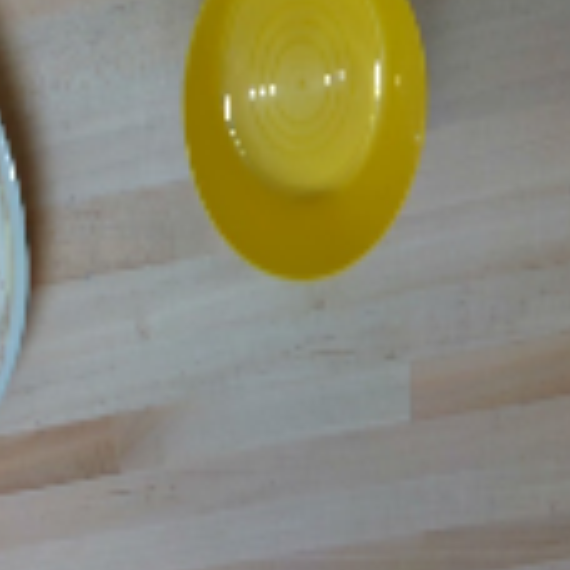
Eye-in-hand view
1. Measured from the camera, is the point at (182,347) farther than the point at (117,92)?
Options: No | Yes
Yes
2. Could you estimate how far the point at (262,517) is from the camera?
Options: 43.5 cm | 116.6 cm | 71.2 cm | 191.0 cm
43.5 cm
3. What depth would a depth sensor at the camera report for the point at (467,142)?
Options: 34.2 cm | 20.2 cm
34.2 cm
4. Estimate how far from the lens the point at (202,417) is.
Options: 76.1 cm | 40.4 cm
40.4 cm
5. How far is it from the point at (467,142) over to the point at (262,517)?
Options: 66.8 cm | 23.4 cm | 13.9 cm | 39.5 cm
23.4 cm
